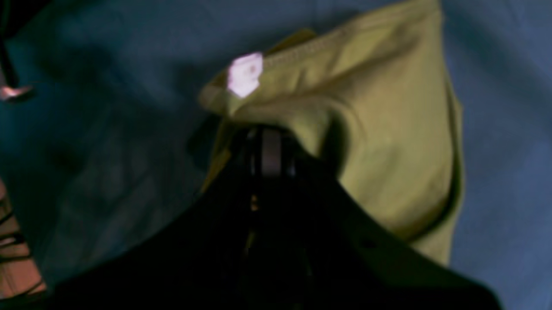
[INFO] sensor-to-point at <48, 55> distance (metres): 0.23
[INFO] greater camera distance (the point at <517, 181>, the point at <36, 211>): point at <36, 211>
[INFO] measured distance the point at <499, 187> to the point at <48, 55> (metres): 0.40
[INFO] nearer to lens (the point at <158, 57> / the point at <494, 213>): point at <494, 213>
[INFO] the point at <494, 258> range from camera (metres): 0.14
